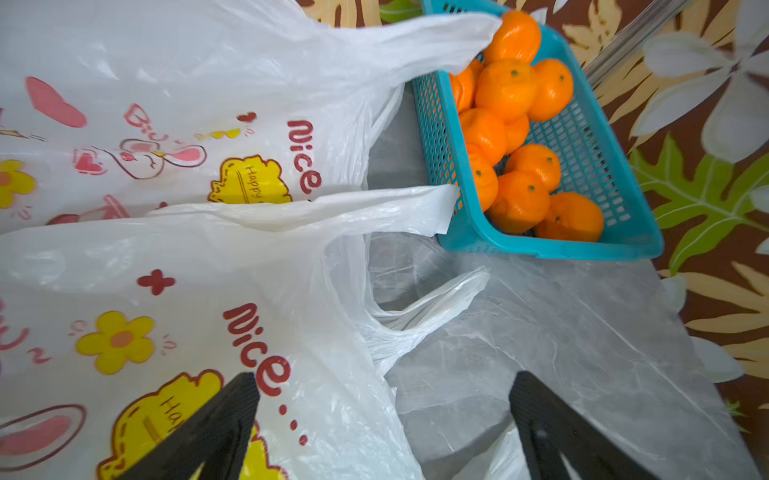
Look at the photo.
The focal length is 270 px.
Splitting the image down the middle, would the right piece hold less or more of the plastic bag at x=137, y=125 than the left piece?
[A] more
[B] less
B
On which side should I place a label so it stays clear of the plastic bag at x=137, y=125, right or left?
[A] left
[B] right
B
